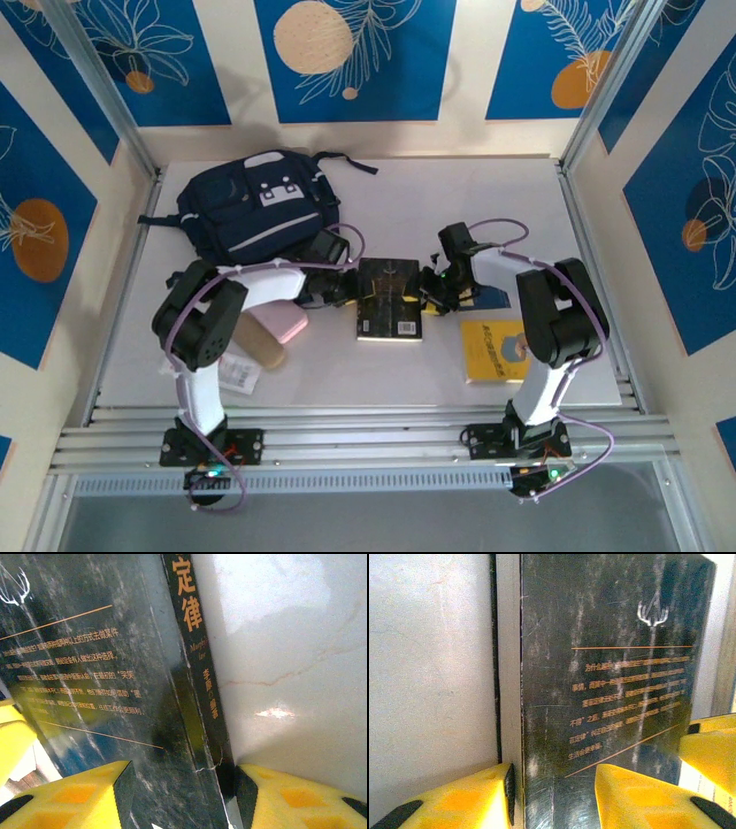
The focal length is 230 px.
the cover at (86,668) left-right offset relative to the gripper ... left: 0.04 m
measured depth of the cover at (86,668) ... 0.09 m
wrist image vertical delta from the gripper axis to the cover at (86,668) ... up: 0.04 m
